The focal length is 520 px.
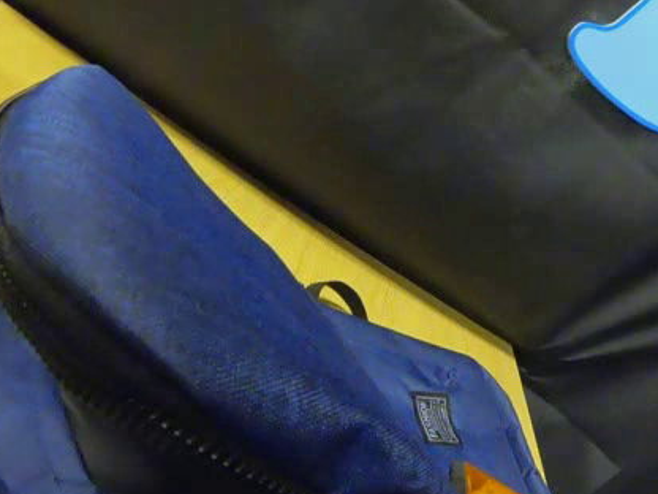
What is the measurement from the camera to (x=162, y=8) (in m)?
0.44

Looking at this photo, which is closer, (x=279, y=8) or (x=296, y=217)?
(x=279, y=8)

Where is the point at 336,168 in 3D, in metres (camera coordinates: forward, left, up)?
(0.510, -0.006, 0.090)

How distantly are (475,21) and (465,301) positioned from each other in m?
0.35

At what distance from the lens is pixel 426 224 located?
525 millimetres

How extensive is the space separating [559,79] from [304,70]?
0.24 meters

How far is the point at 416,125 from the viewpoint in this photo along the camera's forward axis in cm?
46.8

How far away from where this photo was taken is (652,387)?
590 millimetres

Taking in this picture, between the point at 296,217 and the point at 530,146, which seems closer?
the point at 530,146

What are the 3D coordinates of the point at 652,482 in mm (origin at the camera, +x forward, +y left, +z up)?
(579, -475, -422)

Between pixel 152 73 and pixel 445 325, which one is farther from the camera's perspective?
pixel 445 325

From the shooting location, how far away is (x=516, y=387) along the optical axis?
548 millimetres

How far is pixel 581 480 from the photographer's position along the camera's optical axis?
0.65m

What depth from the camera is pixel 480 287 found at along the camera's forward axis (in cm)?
55.5

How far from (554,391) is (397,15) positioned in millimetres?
583

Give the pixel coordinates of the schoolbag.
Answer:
(192,336)

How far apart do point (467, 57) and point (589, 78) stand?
12.0 centimetres

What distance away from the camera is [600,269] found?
0.51 m
